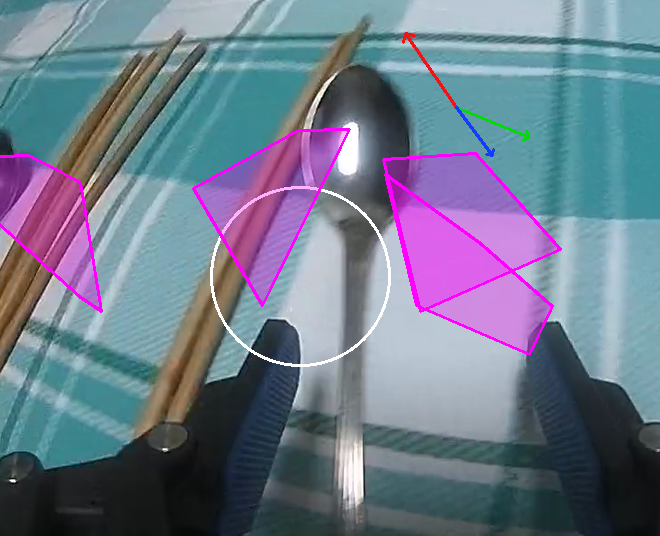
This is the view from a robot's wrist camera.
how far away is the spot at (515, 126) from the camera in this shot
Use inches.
7.5in

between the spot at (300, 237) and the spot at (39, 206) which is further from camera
the spot at (39, 206)

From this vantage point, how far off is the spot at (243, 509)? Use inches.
3.3in

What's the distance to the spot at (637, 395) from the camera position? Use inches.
5.1in

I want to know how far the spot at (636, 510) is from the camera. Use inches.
2.6in

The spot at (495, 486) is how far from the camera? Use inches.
5.2in

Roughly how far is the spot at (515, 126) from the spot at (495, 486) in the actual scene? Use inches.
5.1in

